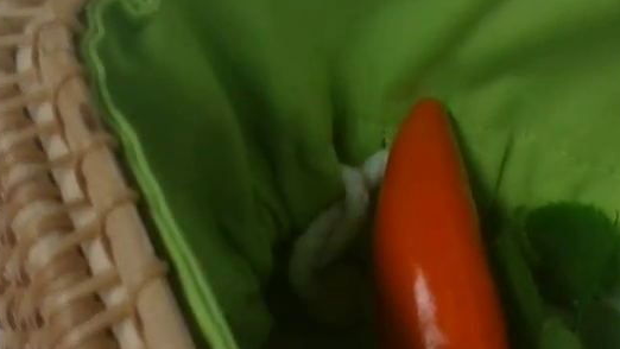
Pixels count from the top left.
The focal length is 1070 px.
Of the red-orange pepper near (440, 302) and the spot at pixel (97, 262), nearest the camera position is the spot at pixel (97, 262).
The distance between the lens and the spot at pixel (550, 233) is 10.0 inches.
Of the spot at pixel (69, 90) and the spot at pixel (507, 68), the more remote from the camera is the spot at pixel (507, 68).
The red-orange pepper near (440, 302) and the spot at pixel (424, 153) sit about 1.4 inches from each other.
From the camera, the spot at pixel (303, 70) is more distant than the spot at pixel (30, 8) by 1.9 inches.
The depth at the spot at pixel (424, 153) is 9.4 inches.
distance from the spot at pixel (303, 70) to the spot at pixel (69, 90) is roughly 2.8 inches
